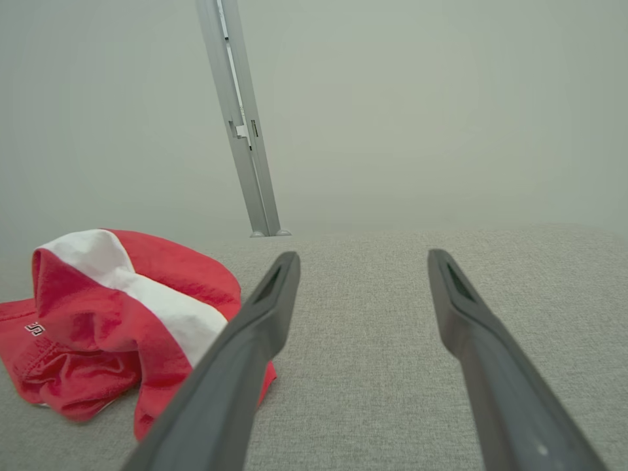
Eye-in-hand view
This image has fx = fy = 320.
camera depth of the spot at (139, 172):
31.5 inches
the spot at (6, 97) z distance from camera:
30.0 inches
distance from camera to the spot at (379, 360):
9.9 inches
sensor-to-spot at (332, 62) distance:
24.8 inches
the spot at (517, 38) camera depth:
21.7 inches
